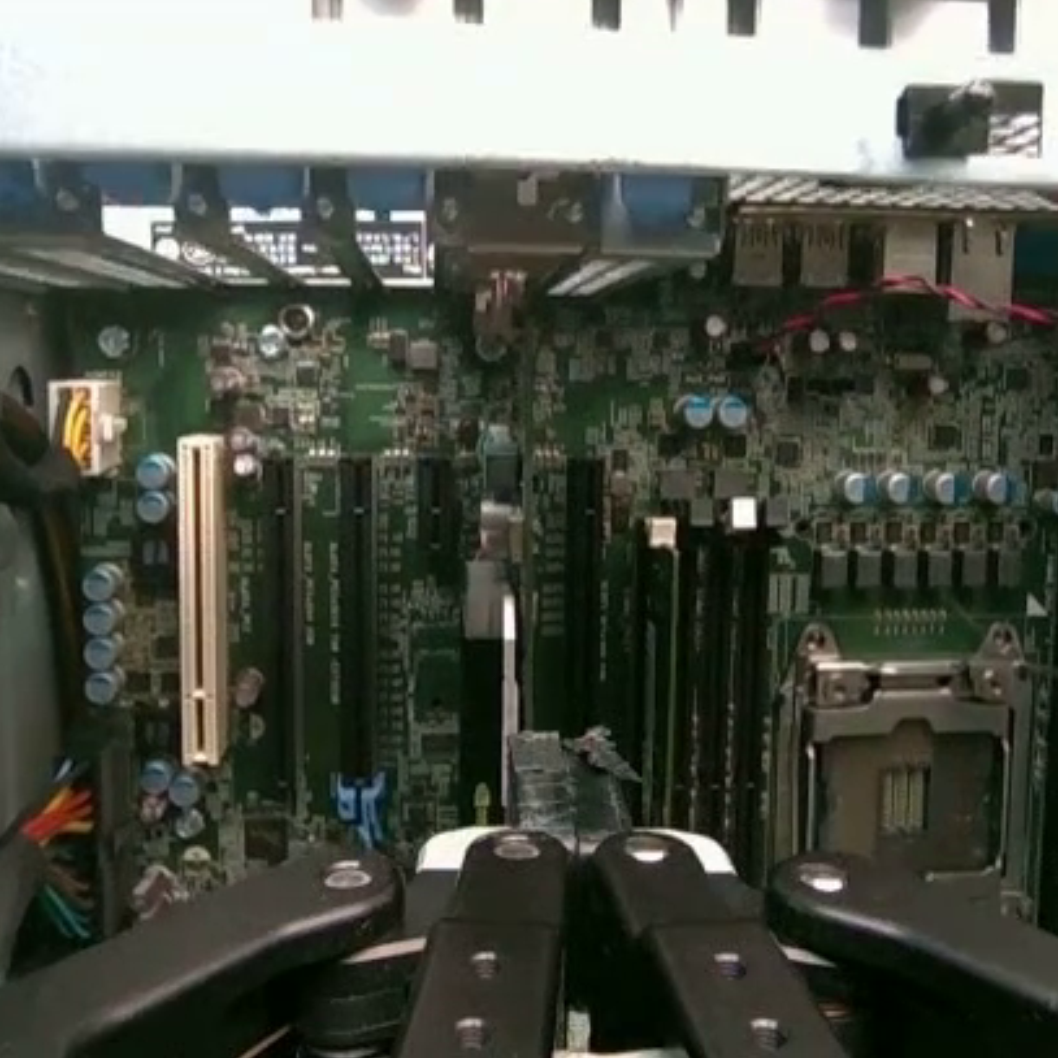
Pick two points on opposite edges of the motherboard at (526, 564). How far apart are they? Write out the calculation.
Real span ~ 27.3 cm
Edges: (84, 564), (1054, 564)
Span in pixels = 1054 - 84 = 970 px
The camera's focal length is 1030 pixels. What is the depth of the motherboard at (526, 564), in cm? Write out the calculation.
Depth = focal length * real span / span in pixels = 1030 * 27.3 / 970 = 29.0 cm
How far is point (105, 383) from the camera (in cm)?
25.8
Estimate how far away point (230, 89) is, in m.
0.124
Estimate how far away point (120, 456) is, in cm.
27.1
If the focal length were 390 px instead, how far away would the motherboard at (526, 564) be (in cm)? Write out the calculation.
Depth = focal length * real span / span in pixels = 390 * 27.3 / 970 = 11.0 cm
